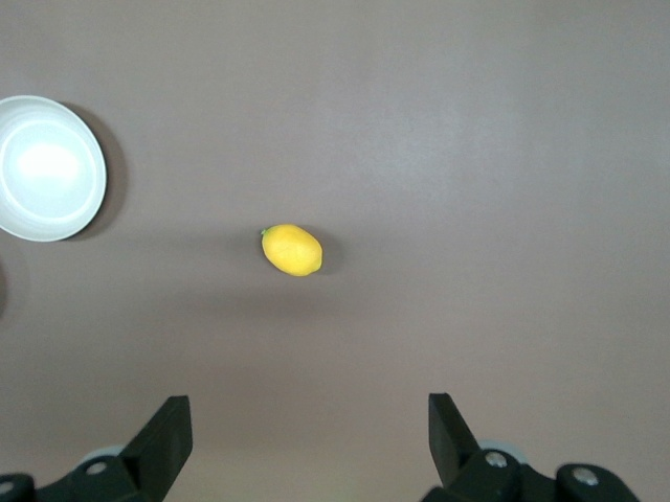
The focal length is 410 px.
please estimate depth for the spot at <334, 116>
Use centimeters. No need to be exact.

Around 55cm.

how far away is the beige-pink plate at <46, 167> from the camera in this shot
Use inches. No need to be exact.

Roughly 23in.

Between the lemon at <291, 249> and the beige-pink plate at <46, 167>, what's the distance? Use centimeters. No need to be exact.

Roughly 37cm.

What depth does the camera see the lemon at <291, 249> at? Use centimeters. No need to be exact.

Close to 54cm.

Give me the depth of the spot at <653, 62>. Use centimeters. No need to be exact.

I'd say 53cm.

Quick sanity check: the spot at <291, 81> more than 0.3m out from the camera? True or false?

True

